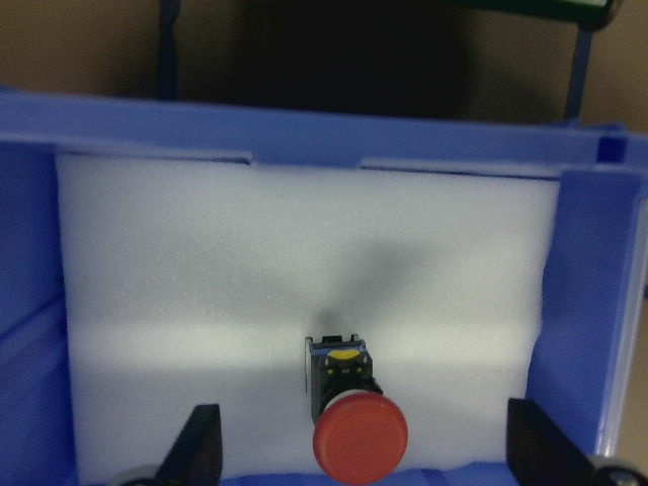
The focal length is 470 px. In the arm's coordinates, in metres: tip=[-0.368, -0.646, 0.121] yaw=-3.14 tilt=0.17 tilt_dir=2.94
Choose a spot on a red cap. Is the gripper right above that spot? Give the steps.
Red cap: pixel (360, 430)
Going straight down, the gripper lands at: (331, 353)
Offset right in the picture ≈ 0.004 m
Offset up in the picture ≈ -0.017 m
Picture right, in the arm's axes = (cos(yaw), sin(yaw)) = (cos(-3.14), sin(-3.14)) = (-1.000, -0.002)
Picture up, in the arm's axes = (-sin(yaw), cos(yaw)) = (0.002, -1.000)
Move = offset right × picture right + offset up × picture up = 0.004 × (-1.000, -0.002) + (-0.017) × (0.002, -1.000) = (-0.004, 0.017) m
Goal = tip + move = (-0.368, -0.646) + (-0.004, 0.017) = (-0.372, -0.629) m
Distance to move = √((-0.004)² + 0.017²) = 0.017 m
Lined up (within 0.02 m)? 0.017 < 0.02, so yes
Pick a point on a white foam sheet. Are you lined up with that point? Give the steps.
White foam sheet: pixel (204, 267)
Going straight down, the gripper lands at: (331, 353)
Offset right in the picture ≈ -0.060 m
Offset up in the picture ≈ 0.036 m
Picture right, in the arm's axes = (cos(yaw), sin(yaw)) = (cos(-3.14), sin(-3.14)) = (-1.000, -0.002)
Picture up, in the arm's axes = (-sin(yaw), cos(yaw)) = (0.002, -1.000)
Move = offset right × picture right + offset up × picture up = -0.060 × (-1.000, -0.002) + 0.036 × (0.002, -1.000) = (0.060, -0.036) m
Goal = tip + move = (-0.368, -0.646) + (0.060, -0.036) = (-0.308, -0.682) m
Distance to move = √(0.060² + (-0.036)²) = 0.070 m
Lined up (within 0.02 m)? 0.070 ≥ 0.02, so no
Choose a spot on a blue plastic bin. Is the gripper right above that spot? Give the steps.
Blue plastic bin: pixel (579, 369)
Going straight down, the gripper lands at: (331, 353)
Offset right in the picture ≈ 0.132 m
Offset up in the picture ≈ -0.020 m
Picture right, in the arm's axes = (cos(yaw), sin(yaw)) = (cos(-3.14), sin(-3.14)) = (-1.000, -0.002)
Picture up, in the arm's axes = (-sin(yaw), cos(yaw)) = (0.002, -1.000)
Move = offset right × picture right + offset up × picture up = 0.132 × (-1.000, -0.002) + (-0.020) × (0.002, -1.000) = (-0.132, 0.020) m
Goal = tip + move = (-0.368, -0.646) + (-0.132, 0.020) = (-0.500, -0.626) m
Distance to move = √((-0.132)² + 0.020²) = 0.134 m
Lined up (within 0.02 m)? 0.134 ≥ 0.02, so no
